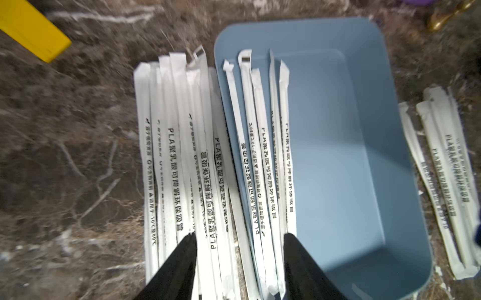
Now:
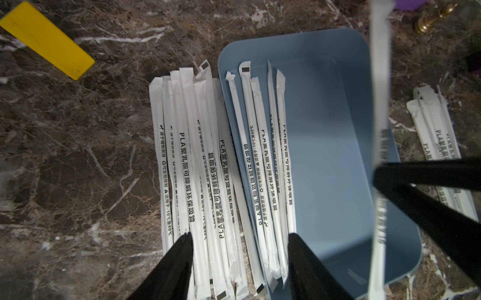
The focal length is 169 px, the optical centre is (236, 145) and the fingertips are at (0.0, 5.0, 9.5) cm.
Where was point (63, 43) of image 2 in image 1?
[32, 19]
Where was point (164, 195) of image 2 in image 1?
[149, 199]
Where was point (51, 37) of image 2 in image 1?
[17, 11]
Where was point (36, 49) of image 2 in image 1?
out of view
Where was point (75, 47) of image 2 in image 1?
[47, 24]
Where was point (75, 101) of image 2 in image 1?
[45, 87]
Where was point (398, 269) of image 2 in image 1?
[406, 286]
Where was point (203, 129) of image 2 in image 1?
[195, 125]
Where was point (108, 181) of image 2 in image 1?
[83, 182]
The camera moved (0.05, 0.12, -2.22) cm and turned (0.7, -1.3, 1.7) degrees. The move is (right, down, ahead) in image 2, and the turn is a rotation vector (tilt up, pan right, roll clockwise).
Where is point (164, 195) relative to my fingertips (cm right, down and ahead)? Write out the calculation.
Same point in image 1: (149, 199)
Lens distortion: small
With the camera's turn undone = (149, 199) rotated by (-0.7, 1.3, -1.7) degrees = (155, 203)
Disparity in x = 155 - 164 = -9 px, too small to triangulate
Depth ≈ 18.1 cm
Right of the camera ≈ -7.6 cm
Down from the camera ≈ 5.0 cm
From the fingertips = (right, down, depth) - fingertips = (-7.6, 5.0, 18.1) - (0.0, 5.0, 9.5) = (-7.6, 0.0, 8.6) cm
If I closed now, would that point be between the fingertips? no
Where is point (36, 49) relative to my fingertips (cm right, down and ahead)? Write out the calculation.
Same point in image 1: out of view, so can't triangulate
Depth ≈ 15.8 cm
Right of the camera ≈ -18.8 cm
Down from the camera ≈ -8.5 cm
From the fingertips = (right, down, depth) - fingertips = (-18.8, -8.5, 15.8) - (0.0, 5.0, 9.5) = (-18.8, -13.5, 6.3) cm
If I closed now, would that point be between the fingertips? no
